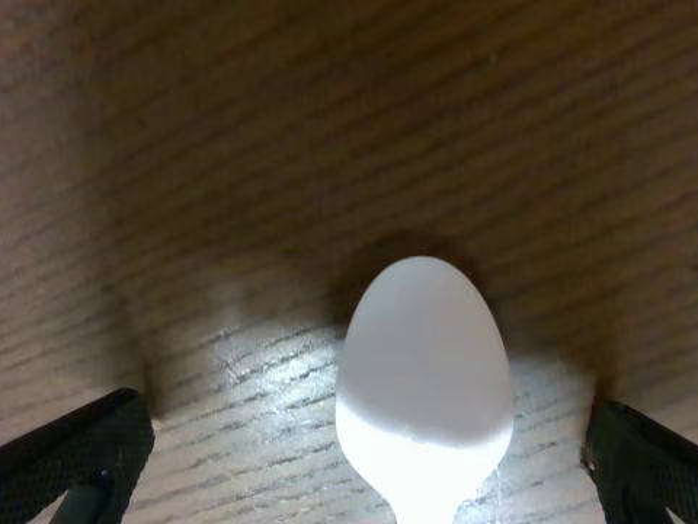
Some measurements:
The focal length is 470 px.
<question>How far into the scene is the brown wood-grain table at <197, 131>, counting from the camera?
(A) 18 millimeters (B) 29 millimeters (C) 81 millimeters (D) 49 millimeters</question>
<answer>C</answer>
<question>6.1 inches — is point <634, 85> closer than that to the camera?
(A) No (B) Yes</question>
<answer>B</answer>
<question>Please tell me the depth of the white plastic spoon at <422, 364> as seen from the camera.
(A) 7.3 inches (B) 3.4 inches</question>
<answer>B</answer>
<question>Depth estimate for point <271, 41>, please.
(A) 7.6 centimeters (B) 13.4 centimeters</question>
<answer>A</answer>
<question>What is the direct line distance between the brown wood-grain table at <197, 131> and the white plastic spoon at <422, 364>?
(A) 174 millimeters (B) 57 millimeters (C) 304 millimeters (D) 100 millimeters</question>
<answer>B</answer>
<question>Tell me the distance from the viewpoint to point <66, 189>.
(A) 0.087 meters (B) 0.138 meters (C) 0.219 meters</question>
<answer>A</answer>
